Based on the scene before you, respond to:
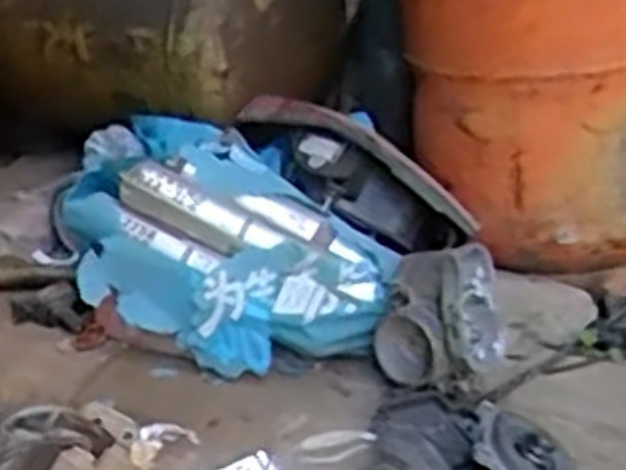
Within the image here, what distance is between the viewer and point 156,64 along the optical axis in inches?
45.10

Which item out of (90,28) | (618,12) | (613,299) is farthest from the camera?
(90,28)

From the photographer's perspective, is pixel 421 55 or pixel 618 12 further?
pixel 421 55

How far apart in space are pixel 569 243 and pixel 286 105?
31.6 centimetres

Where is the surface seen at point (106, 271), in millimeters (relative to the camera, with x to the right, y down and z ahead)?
(-194, 35, 983)

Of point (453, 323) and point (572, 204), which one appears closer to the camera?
point (453, 323)

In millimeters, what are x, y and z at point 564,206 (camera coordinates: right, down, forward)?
(236, -26, 993)

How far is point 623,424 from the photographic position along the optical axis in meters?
0.851

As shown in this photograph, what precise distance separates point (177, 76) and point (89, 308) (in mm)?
273

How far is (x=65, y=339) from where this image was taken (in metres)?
1.029

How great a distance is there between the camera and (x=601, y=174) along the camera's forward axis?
970 millimetres

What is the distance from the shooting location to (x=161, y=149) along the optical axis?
43.88 inches

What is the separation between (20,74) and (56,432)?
0.751 m

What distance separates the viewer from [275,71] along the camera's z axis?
1.146m

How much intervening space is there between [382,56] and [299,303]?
514 millimetres

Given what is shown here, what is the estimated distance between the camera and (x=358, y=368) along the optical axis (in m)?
0.946

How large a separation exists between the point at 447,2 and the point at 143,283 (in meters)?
0.390

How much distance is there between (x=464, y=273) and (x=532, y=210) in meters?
0.186

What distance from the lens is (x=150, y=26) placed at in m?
1.141

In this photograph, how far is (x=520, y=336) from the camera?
39.63 inches

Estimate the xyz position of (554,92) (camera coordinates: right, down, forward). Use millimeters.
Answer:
(214, -126, 944)

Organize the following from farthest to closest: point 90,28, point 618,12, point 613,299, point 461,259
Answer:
point 90,28 → point 613,299 → point 618,12 → point 461,259
